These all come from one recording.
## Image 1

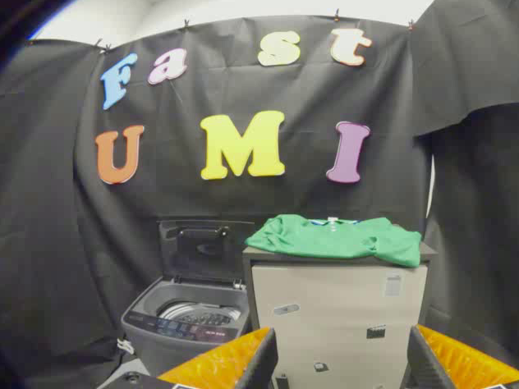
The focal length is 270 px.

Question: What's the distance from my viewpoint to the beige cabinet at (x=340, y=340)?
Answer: 18.6 inches or so.

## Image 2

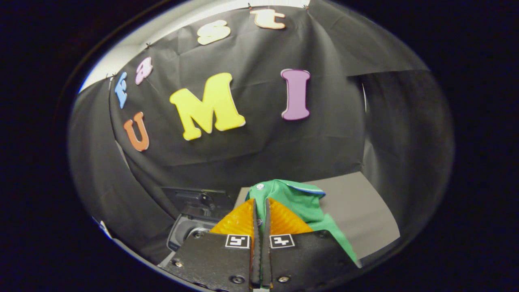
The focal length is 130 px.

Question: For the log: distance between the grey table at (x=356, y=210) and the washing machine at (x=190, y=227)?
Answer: Around 27.2 inches, point to point.

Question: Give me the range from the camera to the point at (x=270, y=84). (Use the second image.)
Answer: Maybe 20.8 inches.

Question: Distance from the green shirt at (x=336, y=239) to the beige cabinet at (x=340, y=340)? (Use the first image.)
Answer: approx 10.3 inches

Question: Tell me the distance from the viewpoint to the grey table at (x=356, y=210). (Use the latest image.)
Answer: Depth: 7.1 inches.

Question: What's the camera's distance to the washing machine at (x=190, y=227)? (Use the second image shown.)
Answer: Approximately 17.8 inches.

